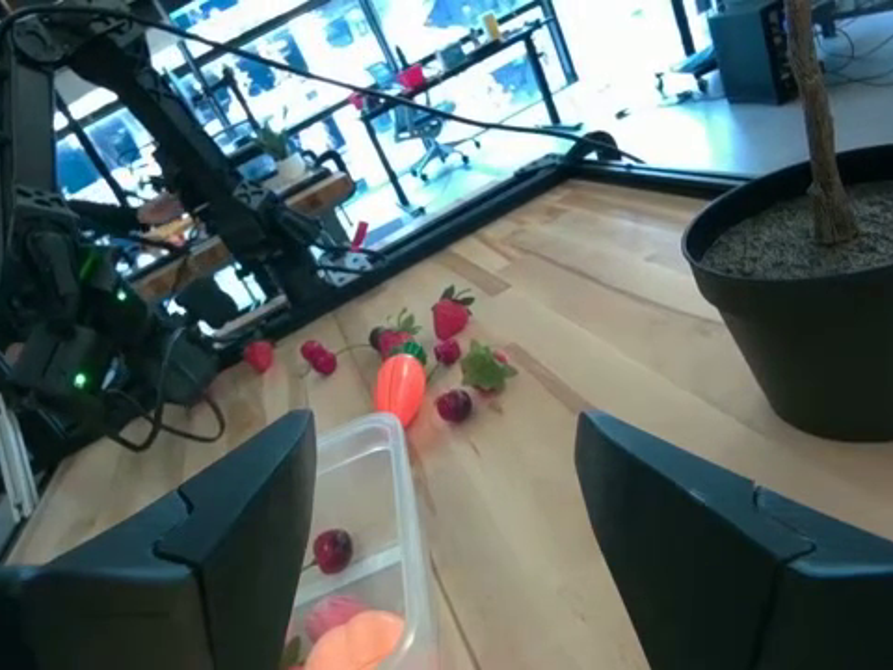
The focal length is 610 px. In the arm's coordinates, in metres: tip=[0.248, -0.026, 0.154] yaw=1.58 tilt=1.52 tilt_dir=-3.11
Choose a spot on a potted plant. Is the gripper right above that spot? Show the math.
Potted plant: pixel (854, 300)
Spot straight below the gripper: below the picture
Gap right in the picture ≈ 0.132 m
Gap up in the picture ≈ 0.115 m
Picture right, in the arm's axes = (cos(yaw), sin(yaw)) = (cos(1.58), sin(1.58)) = (-0.009, 1.000)
Picture up, in the arm's axes = (-sin(yaw), cos(yaw)) = (-1.000, -0.009)
Move = gap right · picture right + gap up · picture up = 0.132 · (-0.009, 1.000) + 0.115 · (-1.000, -0.009) = (-0.116, 0.131) m
New position = tip + move = (0.248, -0.026) + (-0.116, 0.131) = (0.132, 0.105) m
Length of the move = √((-0.116)² + 0.131²) = 0.175 m
Lined up (within 0.02 m)? 0.175 ≥ 0.02, so no
